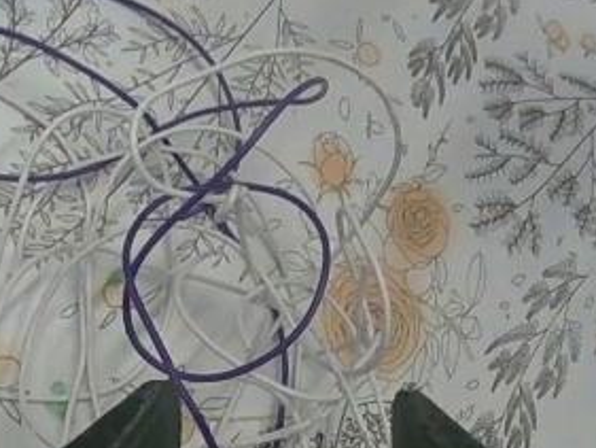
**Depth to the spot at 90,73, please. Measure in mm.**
258 mm

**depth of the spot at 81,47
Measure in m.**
0.259 m

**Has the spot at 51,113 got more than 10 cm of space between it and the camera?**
yes

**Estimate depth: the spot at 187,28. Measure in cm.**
27.9 cm

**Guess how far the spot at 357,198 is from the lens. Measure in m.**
0.293 m

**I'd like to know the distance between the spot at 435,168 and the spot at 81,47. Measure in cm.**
13.3 cm

